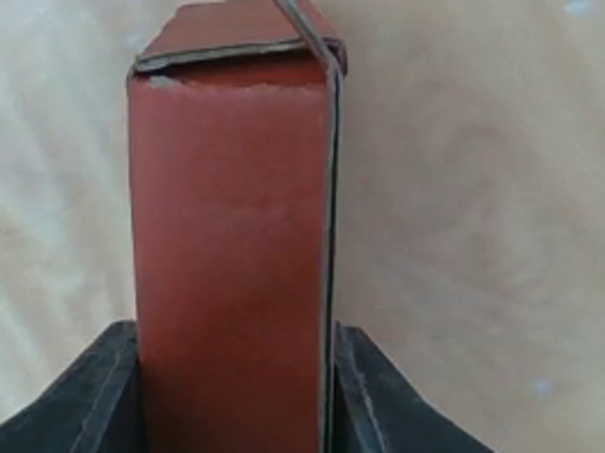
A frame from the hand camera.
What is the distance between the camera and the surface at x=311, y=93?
Roughly 11.2 cm from the viewpoint.

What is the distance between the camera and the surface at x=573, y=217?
Roughly 21.5 cm from the viewpoint.

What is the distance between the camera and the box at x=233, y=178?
Roughly 11.5 cm from the viewpoint.

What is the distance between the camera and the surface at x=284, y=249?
Roughly 11.6 cm from the viewpoint.

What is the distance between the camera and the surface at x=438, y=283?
Roughly 21.6 cm from the viewpoint.

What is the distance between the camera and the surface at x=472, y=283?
Roughly 21.7 cm from the viewpoint.

